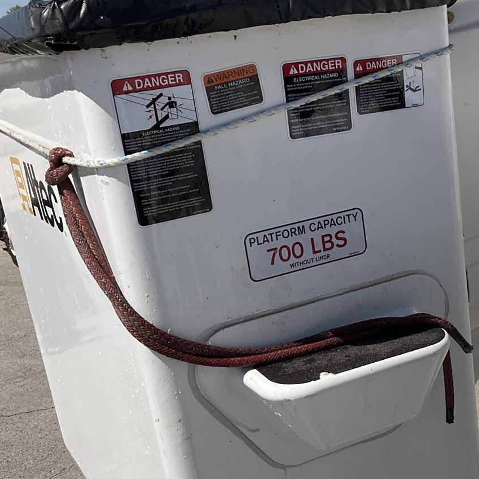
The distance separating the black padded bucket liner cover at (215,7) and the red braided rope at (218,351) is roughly 51.0 centimeters.
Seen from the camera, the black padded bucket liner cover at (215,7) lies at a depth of 157.6 centimeters.
